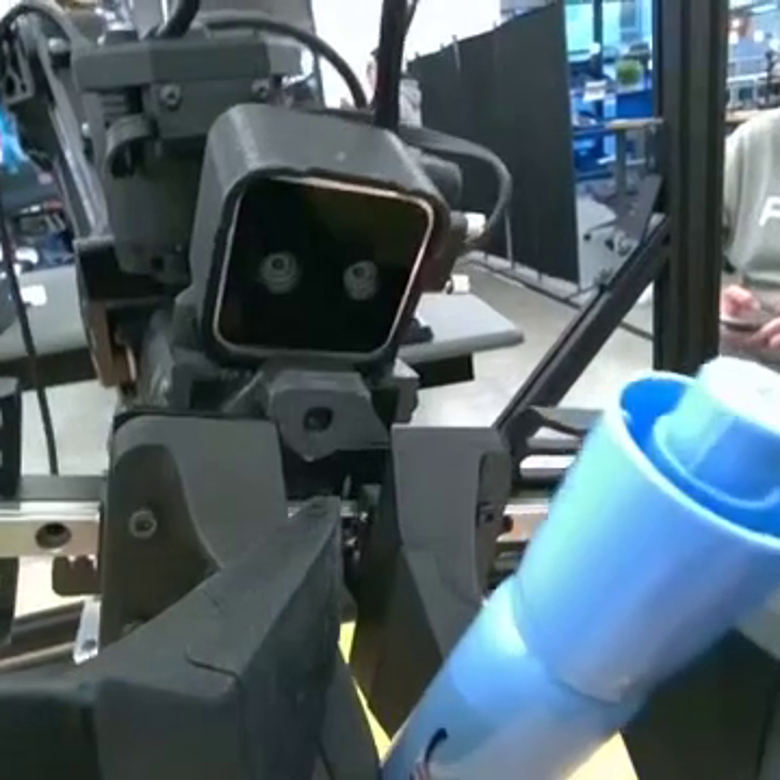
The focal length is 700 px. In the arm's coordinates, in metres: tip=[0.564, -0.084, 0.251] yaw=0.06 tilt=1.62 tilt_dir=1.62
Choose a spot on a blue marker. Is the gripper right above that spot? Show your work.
Blue marker: at (694, 512)
Spot straight below the gripper: (460, 645)
Error right in the picture ≈ 0.016 m
Error up in the picture ≈ -0.054 m, ignoring height (the point only appears above the landing spot because of the viewpoint)
Picture right, in the arm's axes = (cos(yaw), sin(yaw)) = (cos(0.06), sin(0.06)) = (0.998, 0.060)
Picture up, in the arm's axes = (-sin(yaw), cos(yaw)) = (-0.060, 0.998)
Move = error right * picture right + error up * picture up = 0.016 * (0.998, 0.060) + (-0.054) * (-0.060, 0.998) = (0.019, -0.053) m
Target = tip + move = (0.564, -0.084) + (0.019, -0.053) = (0.583, -0.137) m
Distance to move = sqrt(0.019^2 + (-0.053)^2) = 0.056 m
Lined up (within 0.02 m)? 0.056 >= 0.02, so no
